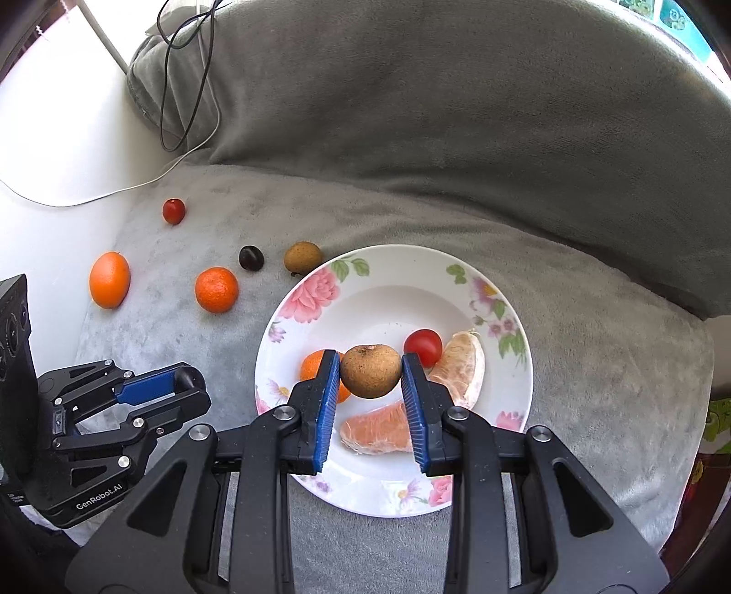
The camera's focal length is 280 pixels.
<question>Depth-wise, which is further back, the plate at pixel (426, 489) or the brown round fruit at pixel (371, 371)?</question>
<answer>plate</answer>
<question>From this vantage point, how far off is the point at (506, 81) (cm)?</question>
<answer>11.7</answer>
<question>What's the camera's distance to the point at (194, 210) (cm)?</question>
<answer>29.1</answer>
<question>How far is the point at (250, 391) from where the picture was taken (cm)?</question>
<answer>20.3</answer>
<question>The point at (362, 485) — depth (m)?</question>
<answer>0.147</answer>
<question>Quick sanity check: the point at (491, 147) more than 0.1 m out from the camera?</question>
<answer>Yes</answer>
